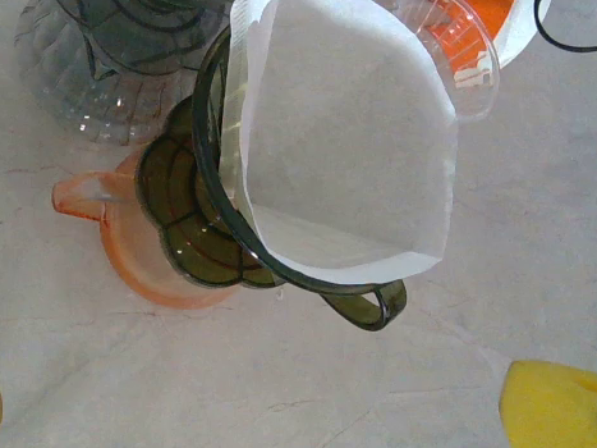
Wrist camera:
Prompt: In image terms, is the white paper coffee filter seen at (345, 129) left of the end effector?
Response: no

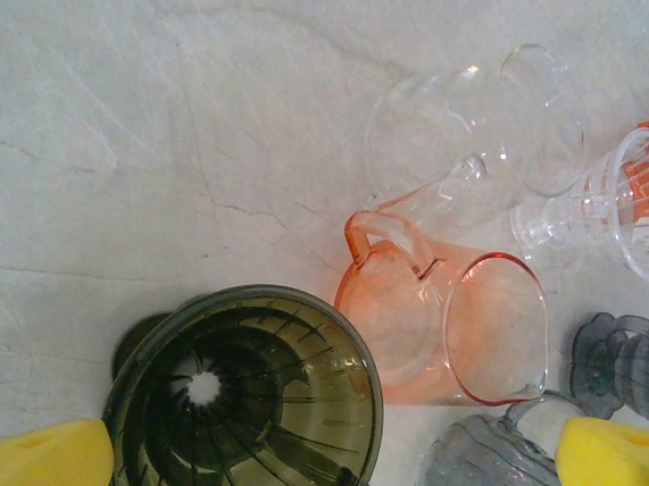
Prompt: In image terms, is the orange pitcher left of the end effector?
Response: no

